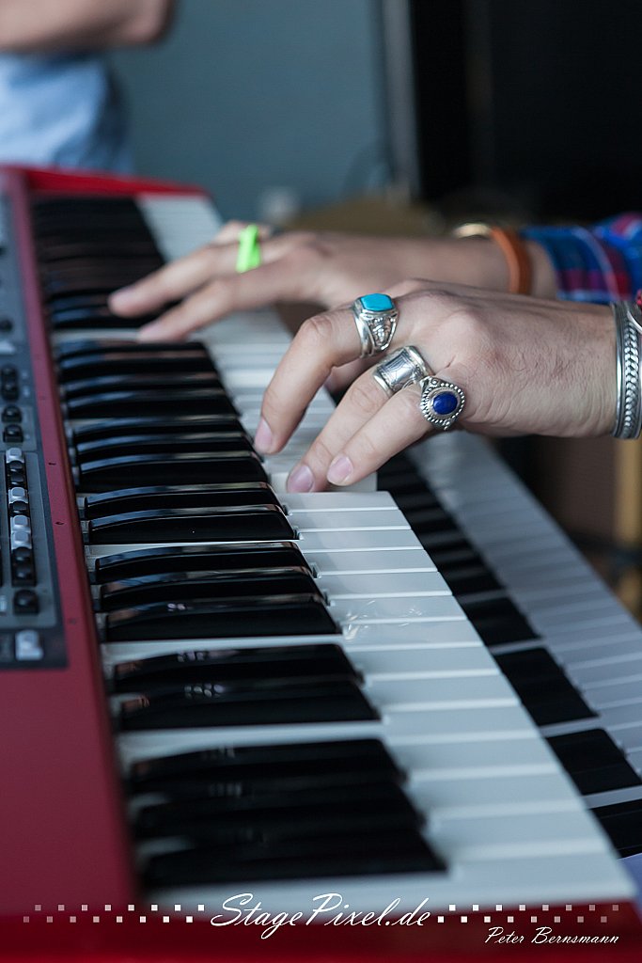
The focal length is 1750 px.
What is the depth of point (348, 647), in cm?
57.8
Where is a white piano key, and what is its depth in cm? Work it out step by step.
Pixel: (423, 662)
Endpoints: (352, 662), (495, 666)
Size in the image = √((495 - 352)² + (666 - 662)²) = 143 px
Physical size ≈ 4.7 cm
Depth = focal length × physical size / size in the image = 1750 × 4.7 / 143 = 57.5 cm
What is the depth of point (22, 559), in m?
0.593
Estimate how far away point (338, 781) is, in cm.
52.3
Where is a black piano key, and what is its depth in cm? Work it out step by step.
Pixel: (296, 859)
Endpoints: (144, 874), (432, 850)
Size in the image = √((432 - 144)² + (874 - 850)²) = 289 px
Physical size ≈ 8.3 cm
Depth = focal length × physical size / size in the image = 1750 × 8.3 / 289 = 50.3 cm
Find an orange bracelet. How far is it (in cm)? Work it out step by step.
Pixel: (508, 250)
Endpoints: (477, 223), (531, 281)
Size in the image = √((531 - 477)² + (281 - 223)²) = 79 px
Physical size ≈ 4.2 cm
Depth = focal length × physical size / size in the image = 1750 × 4.2 / 79 = 93.0 cm
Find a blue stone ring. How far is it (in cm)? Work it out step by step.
Pixel: (374, 323)
Endpoints: (370, 356), (375, 293)
Size in the image = √((375 - 370)² + (356 - 293)²) = 63 px
Physical size ≈ 2.5 cm
Depth = focal length × physical size / size in the image = 1750 × 2.5 / 63 = 69.4 cm
